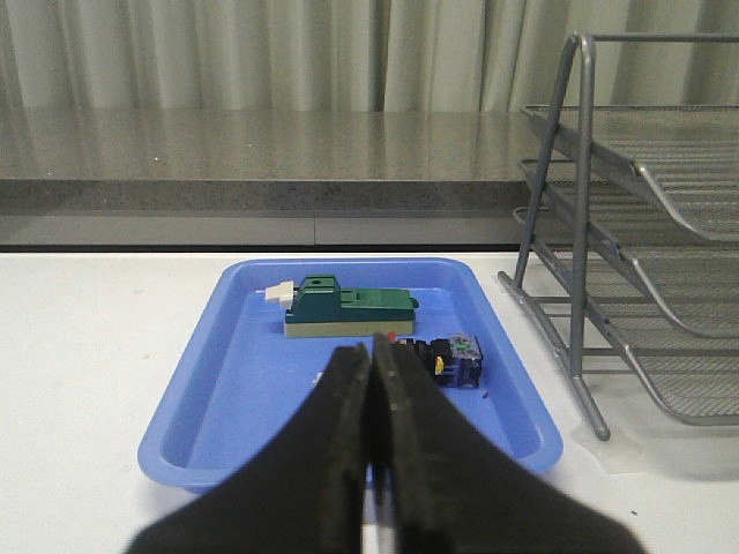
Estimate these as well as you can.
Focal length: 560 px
The z-distance from the camera to the spot at pixel (148, 65) is 120 centimetres.
From the spot at pixel (148, 65) to the spot at pixel (361, 361) it is 125 centimetres.
The spot at pixel (718, 345) lies at a distance from the spot at pixel (40, 356) of about 59 centimetres.
The spot at pixel (359, 103) appears at a camera distance of 122 centimetres.
The camera is separated from the spot at pixel (40, 356) by 50 centimetres.
As the crow flies, the spot at pixel (303, 443) to the spot at pixel (359, 103) is 119 centimetres.
